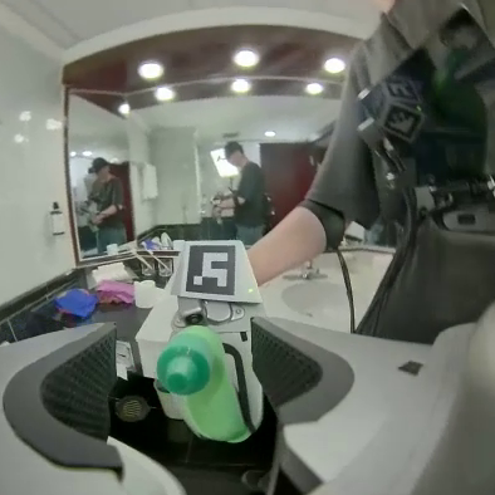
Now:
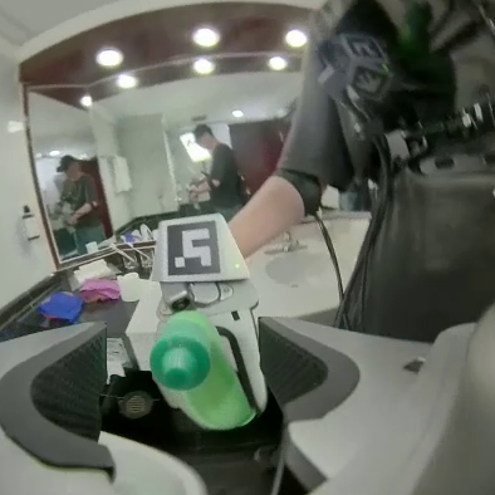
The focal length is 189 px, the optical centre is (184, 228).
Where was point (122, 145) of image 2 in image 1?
[153, 153]
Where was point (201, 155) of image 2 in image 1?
[230, 171]
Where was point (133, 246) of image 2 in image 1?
[153, 254]
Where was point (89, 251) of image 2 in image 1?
[109, 253]
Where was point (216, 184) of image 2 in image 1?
[241, 201]
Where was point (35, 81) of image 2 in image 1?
[77, 84]
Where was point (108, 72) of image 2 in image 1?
[148, 83]
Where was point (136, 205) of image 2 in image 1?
[160, 213]
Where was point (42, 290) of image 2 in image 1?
[59, 284]
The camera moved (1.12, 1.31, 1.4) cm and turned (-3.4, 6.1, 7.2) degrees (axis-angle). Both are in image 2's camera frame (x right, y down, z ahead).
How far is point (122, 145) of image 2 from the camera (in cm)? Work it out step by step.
In image 1: (153, 153)
Lens distortion: too large to triangulate
Depth by eye ≈ 232.9 cm
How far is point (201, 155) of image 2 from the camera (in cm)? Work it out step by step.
In image 1: (230, 171)
Lens distortion: small
Without the rotation = (230, 171) rotated by (3.4, -6.1, -7.2) degrees = (202, 156)
Shift in x = 202 − 201 = 1 px, too small to triangulate
Depth by eye ≈ 235.3 cm
